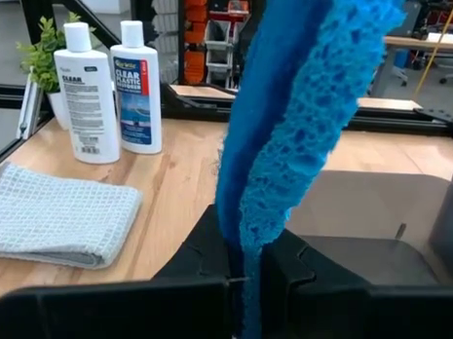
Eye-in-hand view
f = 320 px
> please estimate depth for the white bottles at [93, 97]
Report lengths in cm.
about 39.1 cm
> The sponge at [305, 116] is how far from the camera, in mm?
about 62 mm
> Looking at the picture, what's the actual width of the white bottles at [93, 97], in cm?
about 6.4 cm
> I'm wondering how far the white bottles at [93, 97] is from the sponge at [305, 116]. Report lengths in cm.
about 37.4 cm
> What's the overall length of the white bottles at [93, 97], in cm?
about 17.8 cm
